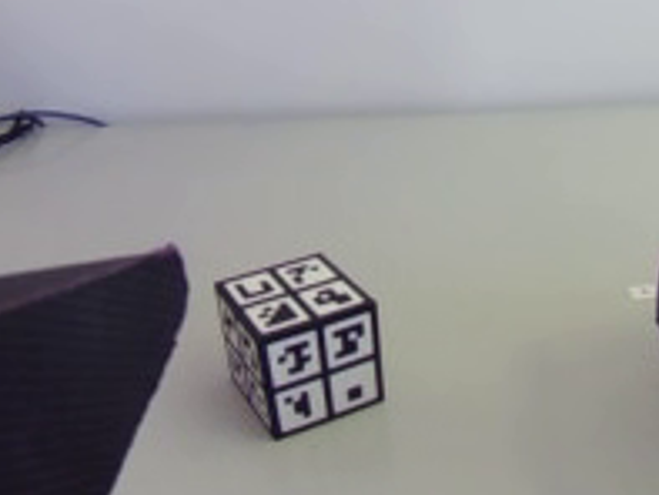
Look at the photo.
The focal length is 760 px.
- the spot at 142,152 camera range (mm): 731
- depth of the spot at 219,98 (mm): 810
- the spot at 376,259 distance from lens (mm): 511
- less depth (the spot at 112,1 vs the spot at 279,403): spot at 279,403
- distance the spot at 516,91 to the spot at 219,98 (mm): 323
